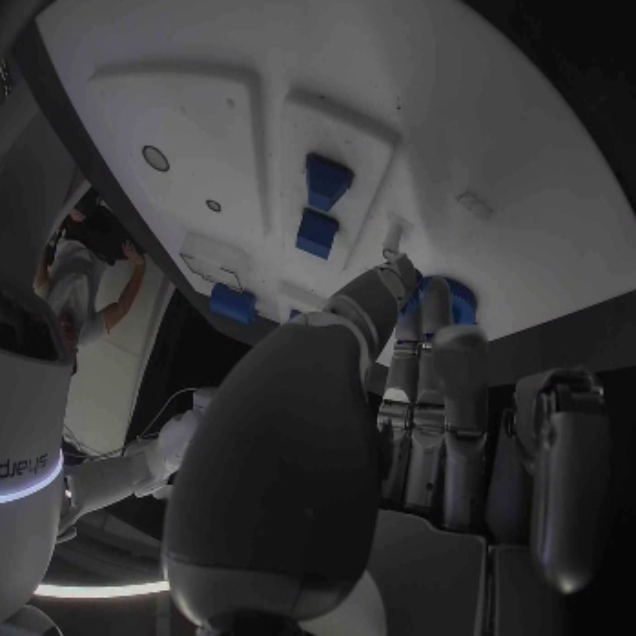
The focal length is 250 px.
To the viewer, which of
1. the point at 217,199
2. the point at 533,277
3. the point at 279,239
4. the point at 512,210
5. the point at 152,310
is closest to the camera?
the point at 512,210

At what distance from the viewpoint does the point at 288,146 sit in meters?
0.12

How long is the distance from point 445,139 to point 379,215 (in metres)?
0.06

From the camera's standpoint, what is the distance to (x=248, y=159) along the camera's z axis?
129mm

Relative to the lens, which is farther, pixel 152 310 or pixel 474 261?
pixel 152 310

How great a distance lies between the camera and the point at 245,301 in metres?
0.33

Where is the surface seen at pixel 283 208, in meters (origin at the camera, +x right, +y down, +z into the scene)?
(-0.023, -0.057, 0.158)

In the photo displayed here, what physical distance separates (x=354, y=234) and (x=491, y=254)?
0.285 feet

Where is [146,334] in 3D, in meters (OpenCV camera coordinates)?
(-1.127, 0.047, 1.444)

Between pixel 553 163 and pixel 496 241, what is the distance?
0.177ft

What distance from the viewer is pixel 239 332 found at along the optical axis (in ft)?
2.09

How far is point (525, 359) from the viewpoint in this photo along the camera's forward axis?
0.20 meters

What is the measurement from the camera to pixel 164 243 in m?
0.29

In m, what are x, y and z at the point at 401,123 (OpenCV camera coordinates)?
(0.033, -0.069, 0.093)

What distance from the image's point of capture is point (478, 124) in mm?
77

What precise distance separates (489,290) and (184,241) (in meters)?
0.28

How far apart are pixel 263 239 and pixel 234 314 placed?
0.16 metres

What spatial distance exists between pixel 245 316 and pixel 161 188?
18.1 centimetres

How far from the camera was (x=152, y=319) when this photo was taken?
1478 mm

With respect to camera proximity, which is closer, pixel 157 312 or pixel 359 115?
pixel 359 115

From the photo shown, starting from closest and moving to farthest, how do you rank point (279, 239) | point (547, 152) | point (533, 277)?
point (547, 152) < point (533, 277) < point (279, 239)

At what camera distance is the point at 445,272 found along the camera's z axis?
6.38 inches
